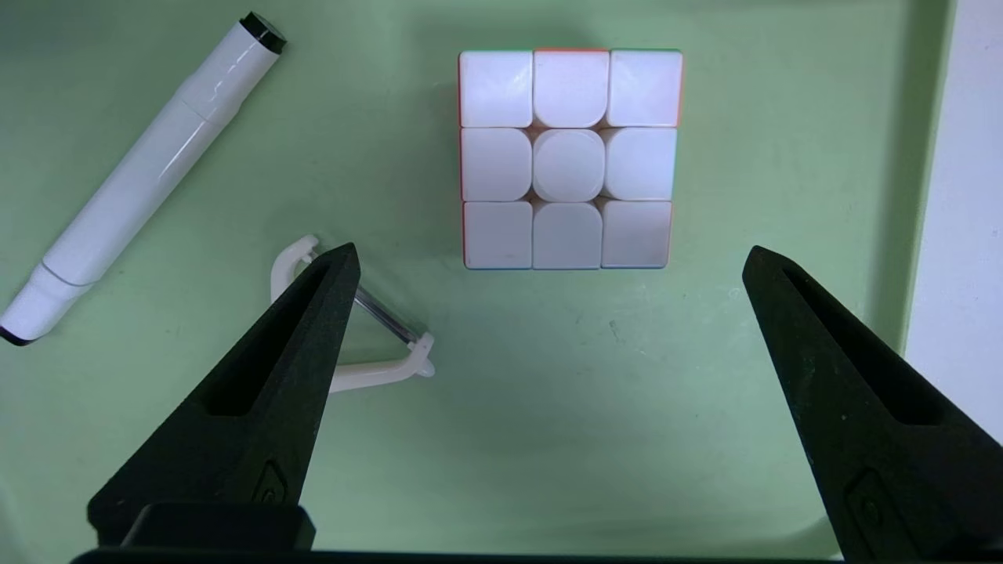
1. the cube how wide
I'd put it at 1.9 centimetres.
